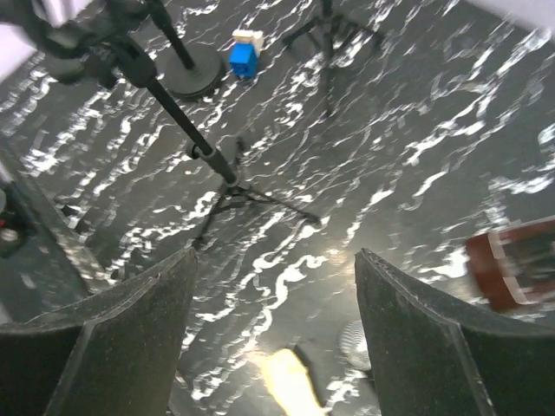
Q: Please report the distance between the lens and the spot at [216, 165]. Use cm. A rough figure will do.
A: ~37 centimetres
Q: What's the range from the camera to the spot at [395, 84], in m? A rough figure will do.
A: ~0.51 metres
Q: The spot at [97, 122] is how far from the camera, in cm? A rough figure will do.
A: ~60 centimetres
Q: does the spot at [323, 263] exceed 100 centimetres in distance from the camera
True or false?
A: false
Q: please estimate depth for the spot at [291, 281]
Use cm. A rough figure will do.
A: ~45 centimetres
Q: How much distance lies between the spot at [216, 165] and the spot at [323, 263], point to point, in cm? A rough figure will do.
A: ~19 centimetres
